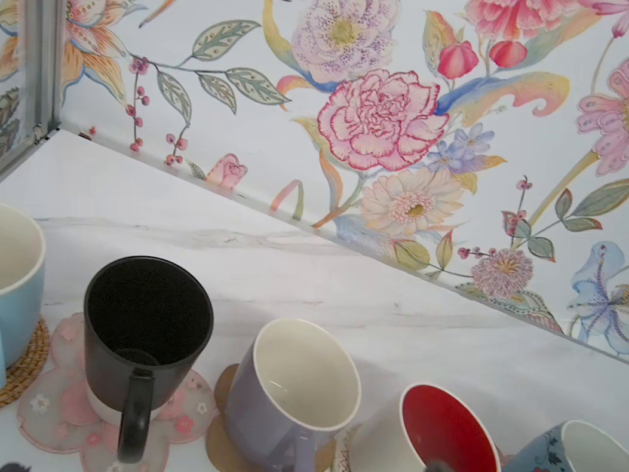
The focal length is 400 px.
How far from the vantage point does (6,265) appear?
26.5 cm

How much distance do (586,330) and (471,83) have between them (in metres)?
0.467

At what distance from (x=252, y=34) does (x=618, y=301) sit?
67.8 cm

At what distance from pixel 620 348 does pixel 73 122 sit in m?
0.950

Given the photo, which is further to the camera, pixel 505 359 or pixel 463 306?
pixel 463 306

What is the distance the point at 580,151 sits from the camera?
0.610 meters

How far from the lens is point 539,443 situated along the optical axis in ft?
1.231

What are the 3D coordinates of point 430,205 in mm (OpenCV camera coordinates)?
(158, -39, 642)

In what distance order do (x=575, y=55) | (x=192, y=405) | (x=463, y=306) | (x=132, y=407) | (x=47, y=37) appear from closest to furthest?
(x=132, y=407) → (x=192, y=405) → (x=47, y=37) → (x=575, y=55) → (x=463, y=306)

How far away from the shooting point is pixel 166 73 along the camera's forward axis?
521 mm

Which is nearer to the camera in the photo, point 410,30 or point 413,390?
point 413,390

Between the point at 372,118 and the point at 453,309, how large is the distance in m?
0.278

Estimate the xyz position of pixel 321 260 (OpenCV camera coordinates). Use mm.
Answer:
(3, 33, 566)

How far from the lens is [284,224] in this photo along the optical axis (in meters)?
0.587

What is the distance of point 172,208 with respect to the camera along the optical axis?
1.623 ft

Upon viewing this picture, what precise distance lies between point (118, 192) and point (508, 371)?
0.547m

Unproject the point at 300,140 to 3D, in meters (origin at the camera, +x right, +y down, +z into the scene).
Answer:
(-0.026, -0.124, 0.581)

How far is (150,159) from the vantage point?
22.87 inches

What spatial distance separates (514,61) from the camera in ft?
1.789

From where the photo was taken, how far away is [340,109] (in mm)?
562

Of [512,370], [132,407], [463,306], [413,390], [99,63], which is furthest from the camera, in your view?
[463,306]

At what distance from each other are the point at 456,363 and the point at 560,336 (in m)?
0.254
